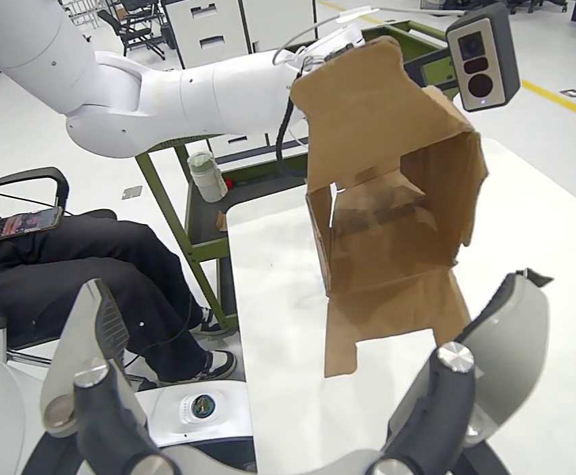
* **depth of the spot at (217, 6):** 1.5 metres
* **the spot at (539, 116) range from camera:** 2.1 metres
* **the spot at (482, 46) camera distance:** 0.2 metres
